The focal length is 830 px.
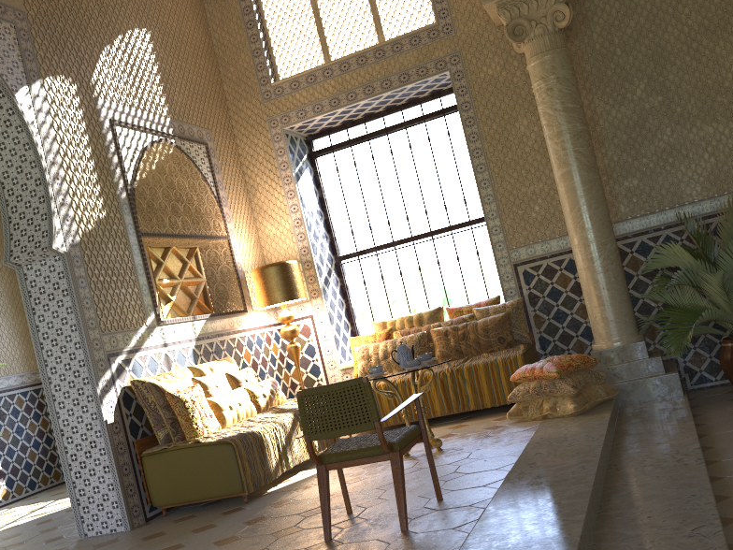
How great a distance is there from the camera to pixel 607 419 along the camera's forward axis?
29.3 feet

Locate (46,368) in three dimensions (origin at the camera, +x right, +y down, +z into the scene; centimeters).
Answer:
(-356, 103, 901)

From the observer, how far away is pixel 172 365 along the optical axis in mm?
10323

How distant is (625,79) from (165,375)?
7.42 metres

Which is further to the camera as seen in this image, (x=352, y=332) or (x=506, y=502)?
(x=352, y=332)

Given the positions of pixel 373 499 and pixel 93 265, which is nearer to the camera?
pixel 373 499

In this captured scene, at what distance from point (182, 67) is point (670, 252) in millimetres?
7468

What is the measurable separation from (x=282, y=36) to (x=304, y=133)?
62.2 inches

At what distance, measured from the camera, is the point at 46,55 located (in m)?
9.50

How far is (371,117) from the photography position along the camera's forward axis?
1400 cm

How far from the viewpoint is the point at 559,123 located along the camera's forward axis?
36.8 ft

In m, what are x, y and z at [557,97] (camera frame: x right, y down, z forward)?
(2.51, -2.33, 11.21)

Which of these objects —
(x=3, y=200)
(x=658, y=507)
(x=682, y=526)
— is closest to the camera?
(x=682, y=526)

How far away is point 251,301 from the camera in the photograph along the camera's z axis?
1281cm

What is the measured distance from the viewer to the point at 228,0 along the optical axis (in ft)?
45.1

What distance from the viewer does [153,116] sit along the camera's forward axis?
11.4 metres

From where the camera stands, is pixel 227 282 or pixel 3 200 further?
pixel 227 282

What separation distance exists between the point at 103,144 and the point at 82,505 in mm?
4330

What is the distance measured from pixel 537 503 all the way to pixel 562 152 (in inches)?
244

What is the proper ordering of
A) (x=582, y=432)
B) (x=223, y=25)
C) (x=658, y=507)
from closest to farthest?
(x=658, y=507)
(x=582, y=432)
(x=223, y=25)

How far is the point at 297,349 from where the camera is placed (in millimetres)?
12569

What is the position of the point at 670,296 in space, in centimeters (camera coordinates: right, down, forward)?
(384, 27, 1068)

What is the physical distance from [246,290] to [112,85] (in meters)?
3.67
